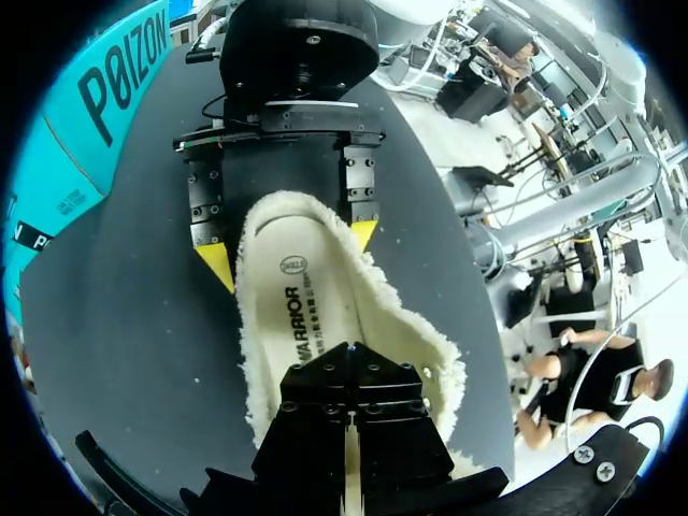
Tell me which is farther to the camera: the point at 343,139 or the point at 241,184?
the point at 241,184

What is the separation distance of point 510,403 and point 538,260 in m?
2.089

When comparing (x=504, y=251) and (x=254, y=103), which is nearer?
(x=254, y=103)

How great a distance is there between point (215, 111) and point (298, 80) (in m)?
0.180

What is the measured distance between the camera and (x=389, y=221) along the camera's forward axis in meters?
0.204

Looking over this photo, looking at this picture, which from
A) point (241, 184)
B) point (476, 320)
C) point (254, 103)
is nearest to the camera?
point (254, 103)

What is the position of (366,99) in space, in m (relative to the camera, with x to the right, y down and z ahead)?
(0.016, -0.225, 0.245)

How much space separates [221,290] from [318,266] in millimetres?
76

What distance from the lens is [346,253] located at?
13.4 centimetres

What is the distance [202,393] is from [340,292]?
13.1 cm

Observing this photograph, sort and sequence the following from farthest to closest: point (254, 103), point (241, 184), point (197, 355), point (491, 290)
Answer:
point (491, 290) → point (241, 184) → point (197, 355) → point (254, 103)

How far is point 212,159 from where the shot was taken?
0.101 metres

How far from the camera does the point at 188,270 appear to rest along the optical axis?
0.456 ft

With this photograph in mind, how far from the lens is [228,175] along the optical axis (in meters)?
0.165

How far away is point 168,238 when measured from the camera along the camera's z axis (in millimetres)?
137

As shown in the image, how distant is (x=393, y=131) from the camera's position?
0.241m

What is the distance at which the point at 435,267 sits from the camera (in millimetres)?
210

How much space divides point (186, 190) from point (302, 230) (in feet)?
0.395

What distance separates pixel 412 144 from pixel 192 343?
304 mm

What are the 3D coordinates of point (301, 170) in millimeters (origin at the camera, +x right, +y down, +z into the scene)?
(-47, -87, 188)

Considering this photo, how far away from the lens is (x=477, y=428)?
18.6 cm

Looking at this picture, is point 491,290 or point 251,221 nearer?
point 251,221

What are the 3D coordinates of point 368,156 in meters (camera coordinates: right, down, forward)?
(0.009, -0.074, 0.140)
